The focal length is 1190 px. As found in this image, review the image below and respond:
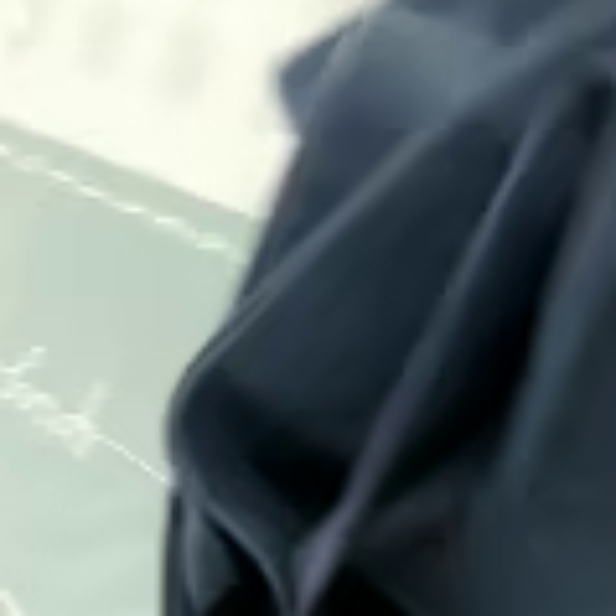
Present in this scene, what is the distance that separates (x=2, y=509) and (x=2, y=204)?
188mm

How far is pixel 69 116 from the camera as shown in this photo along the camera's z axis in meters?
0.692

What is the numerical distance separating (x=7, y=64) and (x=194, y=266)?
0.248 m

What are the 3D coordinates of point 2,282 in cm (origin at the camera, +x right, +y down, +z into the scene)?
(-18.6, -1.6, 71.9)

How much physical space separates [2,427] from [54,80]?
20.8 centimetres

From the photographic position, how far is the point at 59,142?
2.283ft

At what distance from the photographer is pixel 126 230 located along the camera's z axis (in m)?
0.635

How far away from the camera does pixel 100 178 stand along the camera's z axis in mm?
659

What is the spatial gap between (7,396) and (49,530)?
3.69 inches

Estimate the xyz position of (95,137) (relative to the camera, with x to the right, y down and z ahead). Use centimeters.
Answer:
(-11.9, -9.6, 66.9)

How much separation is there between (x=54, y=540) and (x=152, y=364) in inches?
4.81

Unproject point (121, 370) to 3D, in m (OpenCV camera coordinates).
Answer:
(-0.098, 0.033, 0.619)

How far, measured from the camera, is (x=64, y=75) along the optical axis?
0.702 m

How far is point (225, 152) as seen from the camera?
0.585m

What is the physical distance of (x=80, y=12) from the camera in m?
0.699

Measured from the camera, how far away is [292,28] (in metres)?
0.563

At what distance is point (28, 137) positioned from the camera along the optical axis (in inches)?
28.38

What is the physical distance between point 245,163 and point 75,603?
249mm
